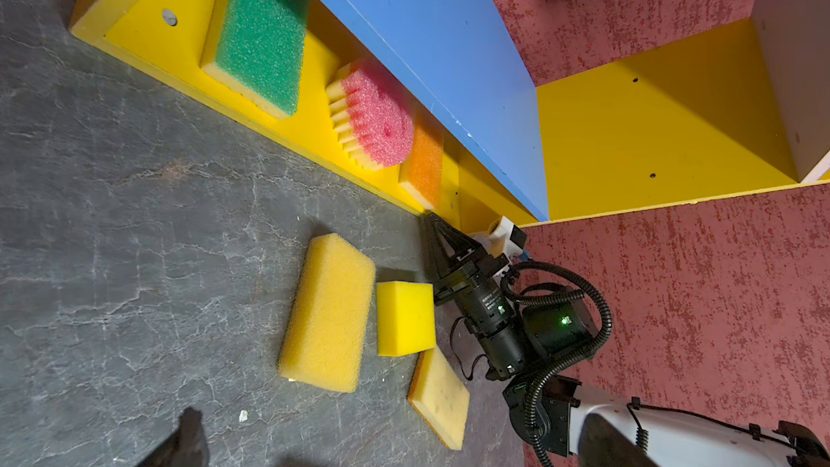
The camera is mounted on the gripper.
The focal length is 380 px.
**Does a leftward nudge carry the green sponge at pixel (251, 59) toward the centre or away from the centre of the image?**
Away from the centre

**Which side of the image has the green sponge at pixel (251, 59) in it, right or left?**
Left

